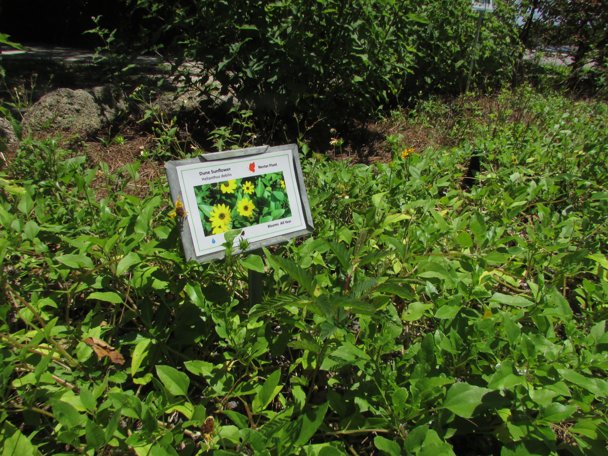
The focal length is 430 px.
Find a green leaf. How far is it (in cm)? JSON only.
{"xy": [464, 399], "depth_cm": 53.3}
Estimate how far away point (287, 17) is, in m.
1.377
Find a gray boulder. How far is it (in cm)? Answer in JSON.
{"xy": [75, 110], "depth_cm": 158.2}
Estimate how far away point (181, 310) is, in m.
0.702
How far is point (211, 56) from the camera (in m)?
1.389
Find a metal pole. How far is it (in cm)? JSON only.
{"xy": [474, 50], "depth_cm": 217.5}
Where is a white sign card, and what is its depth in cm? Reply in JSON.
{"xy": [241, 199], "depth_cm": 66.3}
